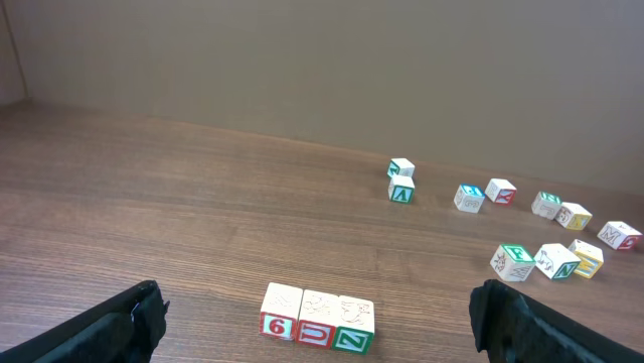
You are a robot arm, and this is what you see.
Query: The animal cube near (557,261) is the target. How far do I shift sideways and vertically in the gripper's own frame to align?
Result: Right: 27.3 cm; down: 17.6 cm.
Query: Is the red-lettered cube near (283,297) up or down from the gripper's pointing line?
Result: Down.
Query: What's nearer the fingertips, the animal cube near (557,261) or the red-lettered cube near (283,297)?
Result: The red-lettered cube.
